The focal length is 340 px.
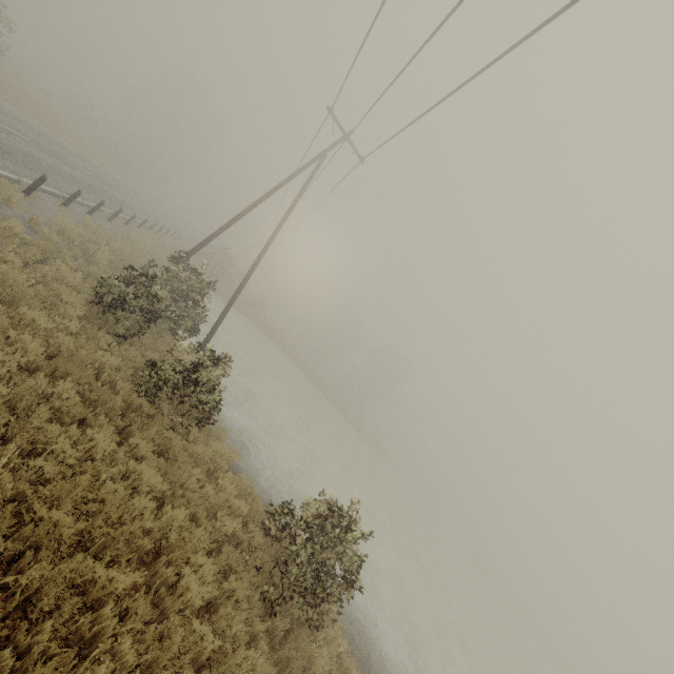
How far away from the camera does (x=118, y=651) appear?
409 cm

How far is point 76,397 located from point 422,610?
18.0 metres

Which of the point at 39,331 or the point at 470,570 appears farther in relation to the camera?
the point at 470,570

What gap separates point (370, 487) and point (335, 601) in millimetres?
21231

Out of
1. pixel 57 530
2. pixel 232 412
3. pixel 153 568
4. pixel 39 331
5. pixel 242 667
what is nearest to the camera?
pixel 57 530

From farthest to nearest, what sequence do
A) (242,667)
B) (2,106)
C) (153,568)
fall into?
(2,106), (153,568), (242,667)

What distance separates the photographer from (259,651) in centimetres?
566

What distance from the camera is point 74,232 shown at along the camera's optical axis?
12586 mm

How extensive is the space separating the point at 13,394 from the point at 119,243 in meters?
12.4

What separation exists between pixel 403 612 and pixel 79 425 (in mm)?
14253

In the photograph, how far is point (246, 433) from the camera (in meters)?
13.6

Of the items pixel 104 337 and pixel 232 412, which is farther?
pixel 232 412

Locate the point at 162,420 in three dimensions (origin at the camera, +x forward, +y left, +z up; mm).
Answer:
(8305, 4295, -2063)

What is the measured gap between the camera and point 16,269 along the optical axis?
7465 millimetres

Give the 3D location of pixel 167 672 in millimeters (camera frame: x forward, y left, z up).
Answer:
(4184, 2098, -4164)

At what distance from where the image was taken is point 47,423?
216 inches

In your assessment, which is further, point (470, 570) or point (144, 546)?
point (470, 570)

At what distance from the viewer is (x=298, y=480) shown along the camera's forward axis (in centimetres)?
1470

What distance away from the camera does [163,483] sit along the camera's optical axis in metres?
6.45

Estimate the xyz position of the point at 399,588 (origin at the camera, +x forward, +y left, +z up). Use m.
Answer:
(15.69, -2.92, -11.69)
